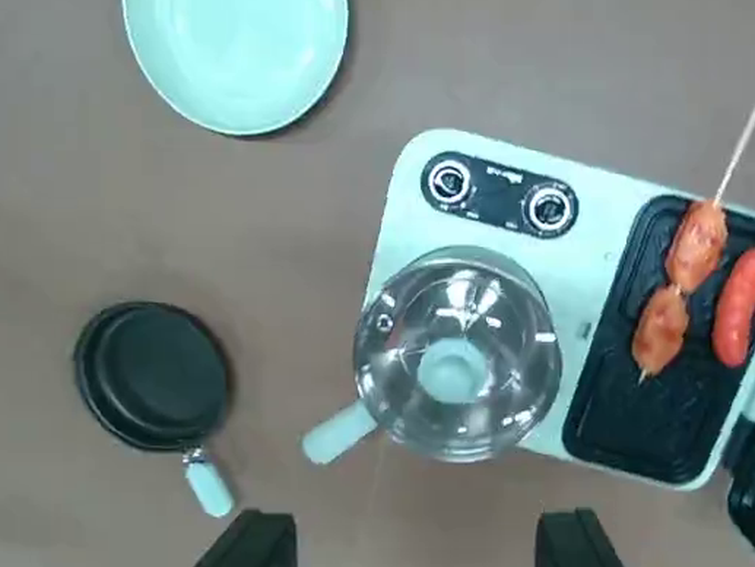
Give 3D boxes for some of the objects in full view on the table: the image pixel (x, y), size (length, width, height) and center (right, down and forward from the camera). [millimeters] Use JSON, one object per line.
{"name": "small black frying pan", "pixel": [154, 376], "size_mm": [221, 166, 27], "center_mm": [-235, 132, 629]}

